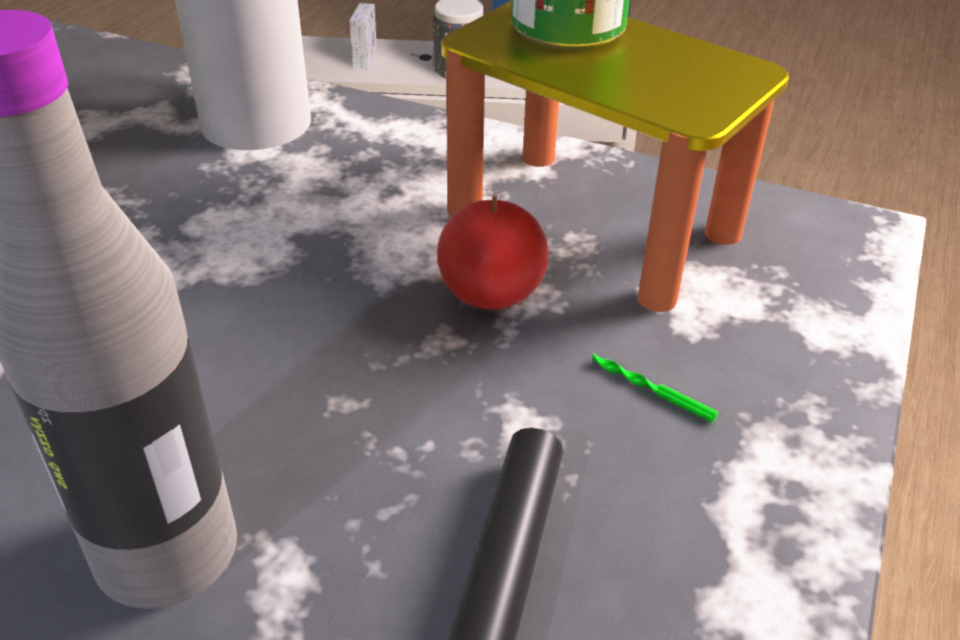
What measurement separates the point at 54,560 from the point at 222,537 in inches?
2.99

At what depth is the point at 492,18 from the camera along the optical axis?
555 mm

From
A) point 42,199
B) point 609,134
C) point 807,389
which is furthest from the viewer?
point 609,134

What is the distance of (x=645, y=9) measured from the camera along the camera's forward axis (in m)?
3.07

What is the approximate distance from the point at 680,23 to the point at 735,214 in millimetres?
2627

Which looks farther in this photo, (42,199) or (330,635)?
(330,635)

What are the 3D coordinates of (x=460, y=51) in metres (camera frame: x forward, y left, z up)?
(0.522, 0.011, 0.147)

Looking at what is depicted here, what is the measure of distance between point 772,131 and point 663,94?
215.2 cm

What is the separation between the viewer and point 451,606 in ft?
1.27

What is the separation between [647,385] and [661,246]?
0.248 ft

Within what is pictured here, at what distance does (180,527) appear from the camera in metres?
0.36

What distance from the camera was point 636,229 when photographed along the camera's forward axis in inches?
23.18

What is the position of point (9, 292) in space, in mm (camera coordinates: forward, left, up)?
(289, 143, 8)

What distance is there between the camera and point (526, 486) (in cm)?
40.3

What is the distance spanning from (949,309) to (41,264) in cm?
200.4

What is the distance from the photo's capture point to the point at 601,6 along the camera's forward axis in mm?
508

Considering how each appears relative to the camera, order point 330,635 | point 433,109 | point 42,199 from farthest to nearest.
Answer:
point 433,109 > point 330,635 > point 42,199

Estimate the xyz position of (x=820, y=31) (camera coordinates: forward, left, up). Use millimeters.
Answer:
(2967, -1059, 897)

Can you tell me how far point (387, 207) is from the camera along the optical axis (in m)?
0.60

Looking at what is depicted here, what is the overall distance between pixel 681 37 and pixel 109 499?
38.8 cm

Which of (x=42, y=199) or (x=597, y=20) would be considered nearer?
(x=42, y=199)

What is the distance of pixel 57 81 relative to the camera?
0.26 meters
